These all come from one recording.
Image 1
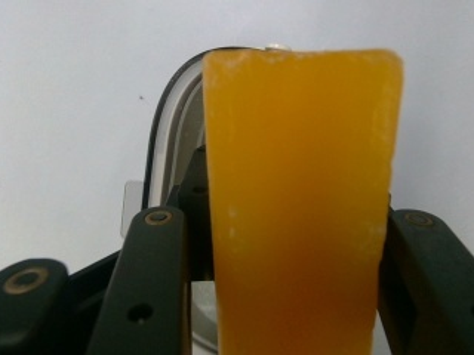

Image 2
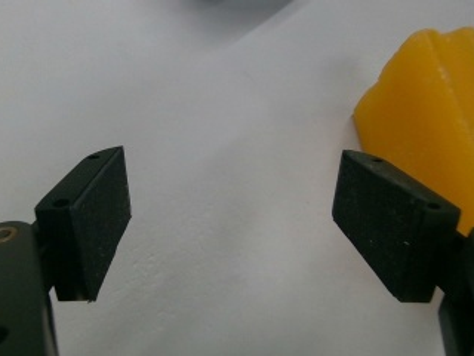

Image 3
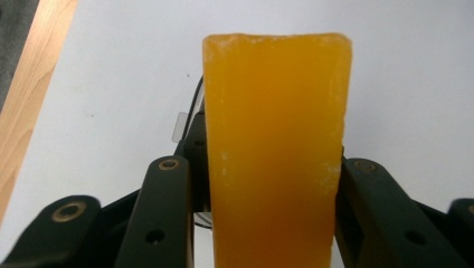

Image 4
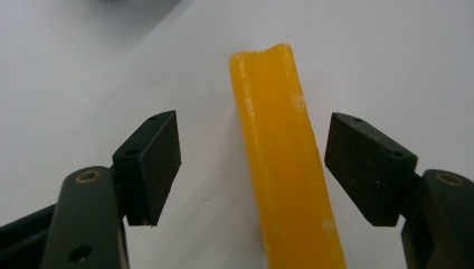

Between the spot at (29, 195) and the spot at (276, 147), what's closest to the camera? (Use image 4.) the spot at (276, 147)
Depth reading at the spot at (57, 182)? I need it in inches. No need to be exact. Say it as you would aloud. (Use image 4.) seven inches
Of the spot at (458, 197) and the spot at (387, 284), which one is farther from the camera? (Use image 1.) the spot at (458, 197)
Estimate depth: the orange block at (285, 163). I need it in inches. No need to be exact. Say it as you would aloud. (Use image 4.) four inches
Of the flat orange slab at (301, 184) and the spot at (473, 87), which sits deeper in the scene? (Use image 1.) the spot at (473, 87)
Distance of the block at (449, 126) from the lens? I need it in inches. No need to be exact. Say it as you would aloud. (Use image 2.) five inches
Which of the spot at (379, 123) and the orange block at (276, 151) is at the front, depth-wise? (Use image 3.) the orange block at (276, 151)
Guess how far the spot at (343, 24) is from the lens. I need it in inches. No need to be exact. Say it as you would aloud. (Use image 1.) six inches
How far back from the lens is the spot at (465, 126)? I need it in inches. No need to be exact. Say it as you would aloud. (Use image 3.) eight inches
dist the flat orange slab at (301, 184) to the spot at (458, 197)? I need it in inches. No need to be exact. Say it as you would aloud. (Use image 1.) five inches
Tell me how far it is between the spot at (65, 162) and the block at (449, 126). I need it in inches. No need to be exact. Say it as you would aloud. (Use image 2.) seven inches
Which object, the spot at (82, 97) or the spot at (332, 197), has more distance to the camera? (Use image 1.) the spot at (82, 97)
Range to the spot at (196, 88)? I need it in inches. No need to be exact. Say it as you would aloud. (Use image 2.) eight inches
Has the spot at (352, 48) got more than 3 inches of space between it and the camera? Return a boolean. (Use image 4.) true
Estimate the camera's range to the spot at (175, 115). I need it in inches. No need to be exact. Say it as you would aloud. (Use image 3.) nine inches
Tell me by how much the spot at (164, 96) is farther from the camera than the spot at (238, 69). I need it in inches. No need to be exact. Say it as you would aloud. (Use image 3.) six inches
